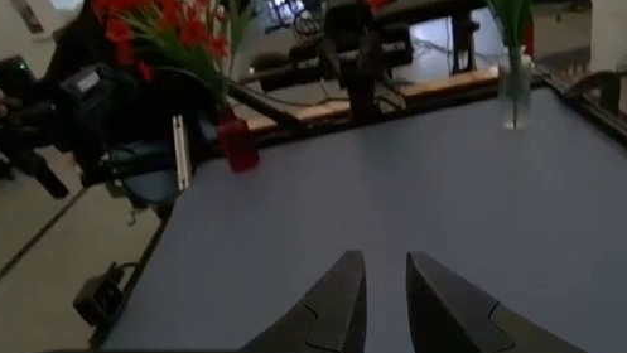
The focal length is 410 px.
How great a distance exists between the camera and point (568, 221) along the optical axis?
470 mm

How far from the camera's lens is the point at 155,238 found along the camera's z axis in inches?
26.87

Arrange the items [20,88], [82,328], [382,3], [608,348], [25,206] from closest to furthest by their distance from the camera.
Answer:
1. [608,348]
2. [20,88]
3. [382,3]
4. [82,328]
5. [25,206]

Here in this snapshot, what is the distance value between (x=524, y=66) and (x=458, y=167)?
0.647 ft

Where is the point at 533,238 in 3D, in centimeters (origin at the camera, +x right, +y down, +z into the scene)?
(26.1, 7.4, 46.2)

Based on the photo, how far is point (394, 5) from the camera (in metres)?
1.136

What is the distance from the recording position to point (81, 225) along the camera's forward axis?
2649 mm

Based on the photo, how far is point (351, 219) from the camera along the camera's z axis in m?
0.588

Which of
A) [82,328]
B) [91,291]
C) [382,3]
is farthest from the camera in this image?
[82,328]

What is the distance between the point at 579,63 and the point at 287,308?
339.3 centimetres

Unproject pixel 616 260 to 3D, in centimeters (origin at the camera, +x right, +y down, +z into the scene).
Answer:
(32.2, 8.9, 40.3)

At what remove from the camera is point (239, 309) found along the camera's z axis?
49.2 cm

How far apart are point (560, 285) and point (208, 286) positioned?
0.420m

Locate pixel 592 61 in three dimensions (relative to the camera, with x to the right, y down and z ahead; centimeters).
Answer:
(200.3, -83.4, 280.9)

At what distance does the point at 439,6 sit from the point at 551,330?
964 mm

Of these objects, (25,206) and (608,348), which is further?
(25,206)

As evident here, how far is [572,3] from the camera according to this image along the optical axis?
4.336m

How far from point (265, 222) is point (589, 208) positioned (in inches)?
17.61

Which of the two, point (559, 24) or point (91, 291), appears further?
point (559, 24)

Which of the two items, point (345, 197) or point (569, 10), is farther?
point (569, 10)

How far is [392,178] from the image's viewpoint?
65.1 centimetres

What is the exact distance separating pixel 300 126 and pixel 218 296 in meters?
0.441

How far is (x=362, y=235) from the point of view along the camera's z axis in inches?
21.65
